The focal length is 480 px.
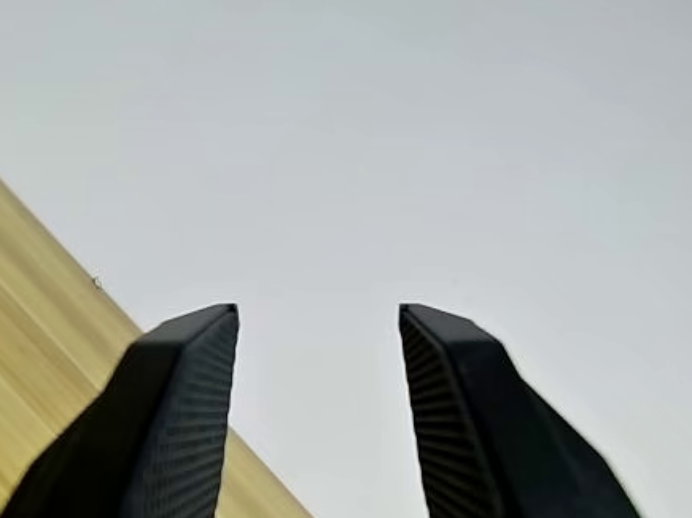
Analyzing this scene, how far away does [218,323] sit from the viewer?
0.083 metres

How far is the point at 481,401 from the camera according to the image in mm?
62

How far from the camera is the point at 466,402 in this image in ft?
0.205

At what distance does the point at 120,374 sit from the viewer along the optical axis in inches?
2.58

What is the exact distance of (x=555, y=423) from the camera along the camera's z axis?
61 millimetres

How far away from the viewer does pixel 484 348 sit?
0.070 meters

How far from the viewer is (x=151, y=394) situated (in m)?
0.062

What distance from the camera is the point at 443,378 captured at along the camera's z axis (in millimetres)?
69

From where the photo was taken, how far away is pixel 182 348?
0.070 meters
